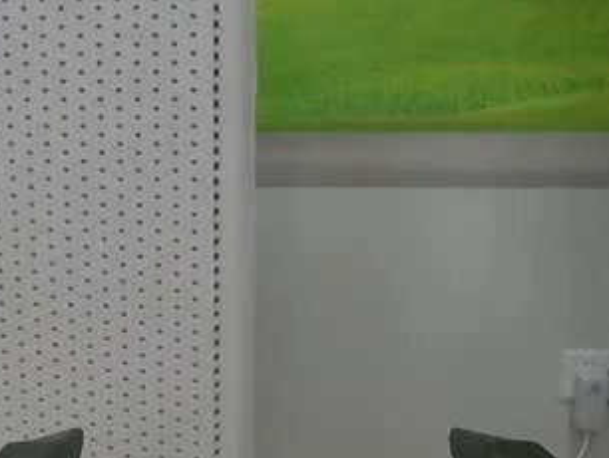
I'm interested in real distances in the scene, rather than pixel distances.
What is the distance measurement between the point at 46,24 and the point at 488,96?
72.6 centimetres

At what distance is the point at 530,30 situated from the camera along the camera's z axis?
119.7cm

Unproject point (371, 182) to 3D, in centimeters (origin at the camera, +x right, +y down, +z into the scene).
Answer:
(10.0, -7.1, 123.2)

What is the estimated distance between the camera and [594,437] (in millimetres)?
1298

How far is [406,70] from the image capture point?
3.953 feet

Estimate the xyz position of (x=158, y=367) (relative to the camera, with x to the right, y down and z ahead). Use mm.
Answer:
(-140, 133, 737)

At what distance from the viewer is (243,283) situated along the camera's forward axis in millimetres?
745

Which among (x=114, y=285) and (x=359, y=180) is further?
(x=359, y=180)

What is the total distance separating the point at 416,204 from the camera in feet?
4.059

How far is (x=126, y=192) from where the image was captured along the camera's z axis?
712mm

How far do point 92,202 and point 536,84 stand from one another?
755mm

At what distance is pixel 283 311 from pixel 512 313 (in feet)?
1.181

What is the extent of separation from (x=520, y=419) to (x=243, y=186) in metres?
0.775

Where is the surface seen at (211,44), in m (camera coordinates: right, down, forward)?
(-0.083, -0.162, 0.695)

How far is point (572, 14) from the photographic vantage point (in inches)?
46.99

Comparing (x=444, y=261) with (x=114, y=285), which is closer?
(x=114, y=285)

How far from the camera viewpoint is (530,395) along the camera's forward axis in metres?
1.287

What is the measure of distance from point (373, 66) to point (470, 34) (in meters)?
0.148

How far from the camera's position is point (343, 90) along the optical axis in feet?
3.967

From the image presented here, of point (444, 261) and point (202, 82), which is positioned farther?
point (444, 261)

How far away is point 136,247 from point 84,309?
8.0 centimetres
